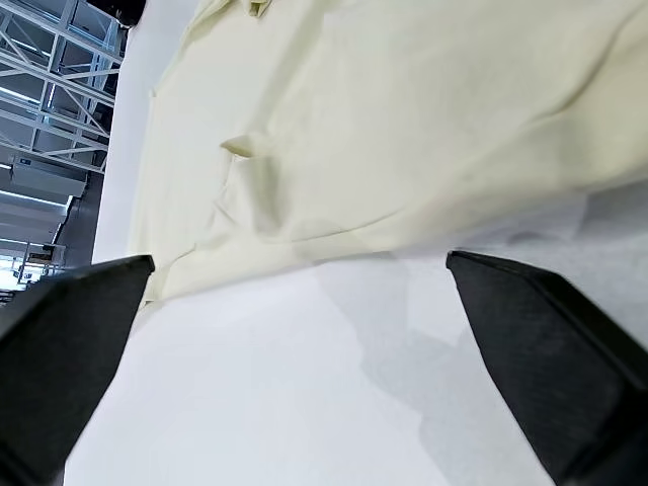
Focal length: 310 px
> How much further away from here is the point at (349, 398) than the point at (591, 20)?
4.1 centimeters
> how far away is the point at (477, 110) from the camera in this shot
10.1 centimeters
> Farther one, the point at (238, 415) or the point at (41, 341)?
the point at (238, 415)
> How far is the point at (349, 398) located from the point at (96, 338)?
9.0 centimeters
